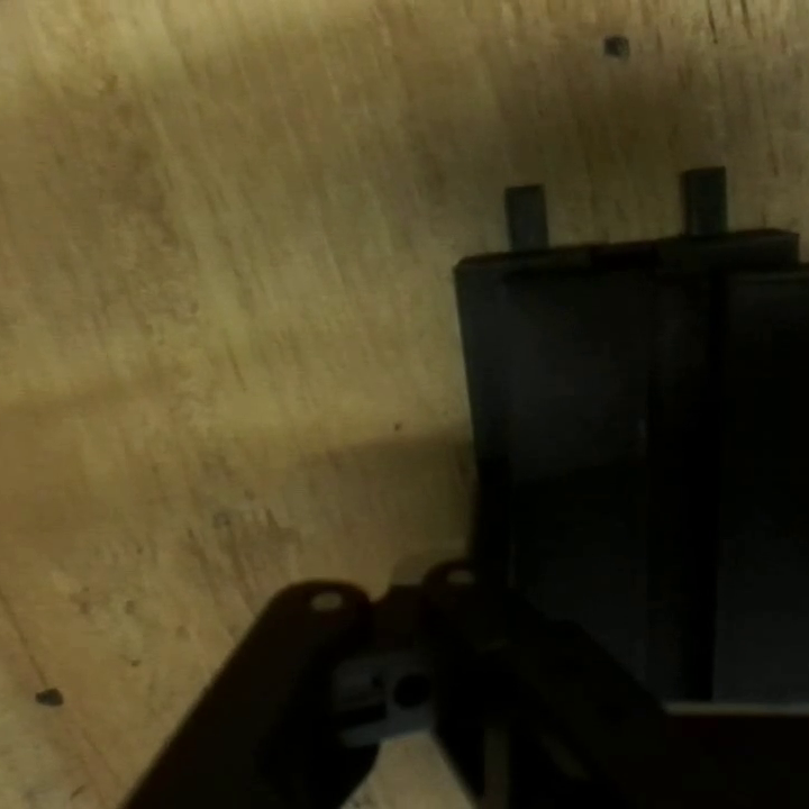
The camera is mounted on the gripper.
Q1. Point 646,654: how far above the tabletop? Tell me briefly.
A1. Its height is 2.8 cm.

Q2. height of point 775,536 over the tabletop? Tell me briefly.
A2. Its height is 3.0 cm.

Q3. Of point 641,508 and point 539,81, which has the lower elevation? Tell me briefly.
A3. Point 539,81 is lower.

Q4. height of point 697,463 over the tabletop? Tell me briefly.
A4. It's 2.4 cm up.

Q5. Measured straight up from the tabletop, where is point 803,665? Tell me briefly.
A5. Its height is 3.1 cm.

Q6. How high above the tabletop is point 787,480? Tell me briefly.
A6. Its height is 3.0 cm.

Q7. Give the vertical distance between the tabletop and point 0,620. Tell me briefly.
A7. Its height is 0.0 cm.

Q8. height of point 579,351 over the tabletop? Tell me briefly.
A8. It's 2.7 cm up.

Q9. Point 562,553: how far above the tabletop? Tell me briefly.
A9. It's 2.7 cm up.

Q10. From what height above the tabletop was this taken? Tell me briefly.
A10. The camera is at 16.8 cm.

